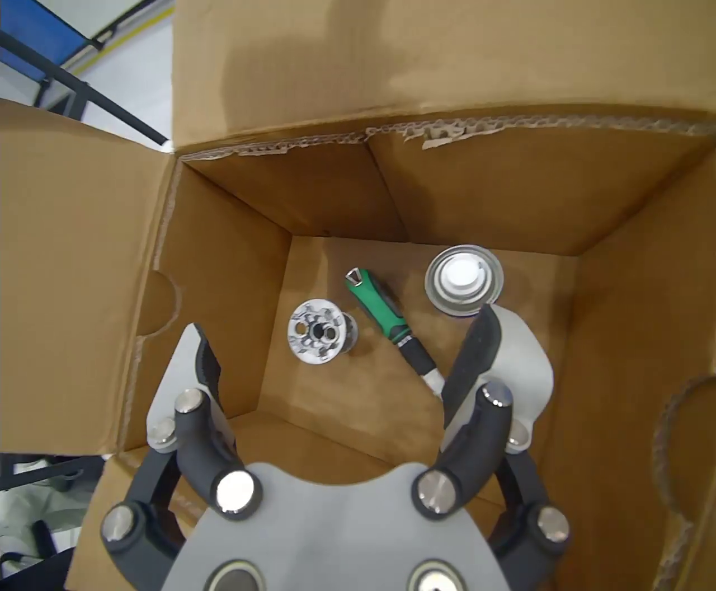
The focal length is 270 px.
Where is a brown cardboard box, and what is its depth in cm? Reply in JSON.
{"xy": [590, 187], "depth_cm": 13.1}
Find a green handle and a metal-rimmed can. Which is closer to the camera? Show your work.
Green handle: pixel (364, 286), depth ~ 26.0 cm
Metal-rimmed can: pixel (466, 277), depth ~ 14.6 cm
Depths: 14.6 < 26.0
Answer: metal-rimmed can
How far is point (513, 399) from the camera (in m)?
0.071
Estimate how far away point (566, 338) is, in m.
0.213
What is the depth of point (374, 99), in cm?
12.5
